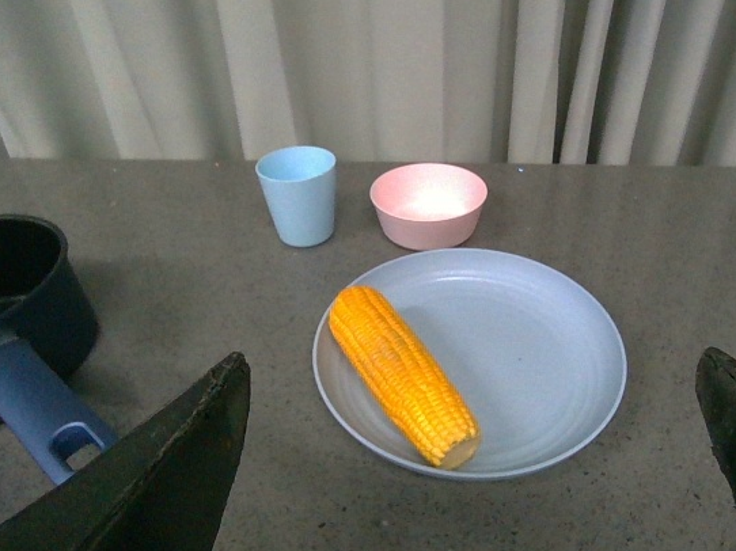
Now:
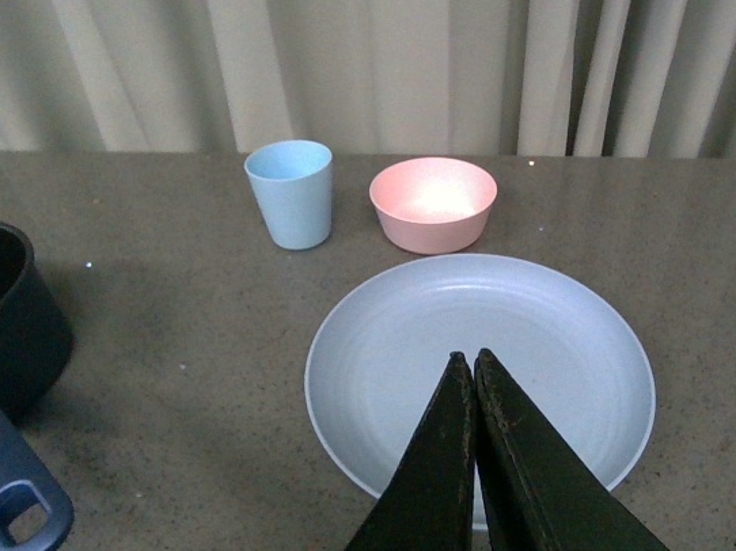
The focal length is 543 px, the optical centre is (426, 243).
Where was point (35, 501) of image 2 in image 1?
[89, 440]
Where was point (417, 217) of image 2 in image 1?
[414, 216]
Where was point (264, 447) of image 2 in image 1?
[275, 416]
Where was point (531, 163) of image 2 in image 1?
[521, 170]
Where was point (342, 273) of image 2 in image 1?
[345, 267]
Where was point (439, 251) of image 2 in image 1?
[433, 247]
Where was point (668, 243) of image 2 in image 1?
[646, 241]
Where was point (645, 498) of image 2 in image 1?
[617, 458]
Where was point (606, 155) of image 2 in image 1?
[590, 162]
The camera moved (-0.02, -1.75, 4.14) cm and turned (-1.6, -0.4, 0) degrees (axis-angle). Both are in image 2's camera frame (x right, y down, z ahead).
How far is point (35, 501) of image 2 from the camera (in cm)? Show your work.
Match in image 1: (89, 440)
Lens distortion: small
With the camera's turn undone = (89, 440) rotated by (1.6, 0.4, 0) degrees = (97, 422)
Parallax in y = 422 - 501 = -79 px
Pixels from centre = 422 - 243 = 179 px
Depth = (focal length * move down - pixels from centre * move ahead) / parallax = (543 * (-1.75) - 179 * 4.14) / (-79) = (-950.25 - 741.06) / (-79) = -1691.31 / (-79) = 21.4 cm
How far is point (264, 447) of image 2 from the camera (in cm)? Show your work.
Match in image 1: (275, 416)
Lens distortion: small
With the camera's turn undone = (275, 416) rotated by (1.6, 0.4, 0) degrees = (280, 399)
Parallax in y = 399 - 447 = -48 px
Pixels from centre = 399 - 243 = 156 px
Depth = (focal length * move down - pixels from centre * move ahead) / parallax = (543 * (-1.75) - 156 * 4.14) / (-48) = (-950.25 - 645.84) / (-48) = -1596.09 / (-48) = 33.3 cm
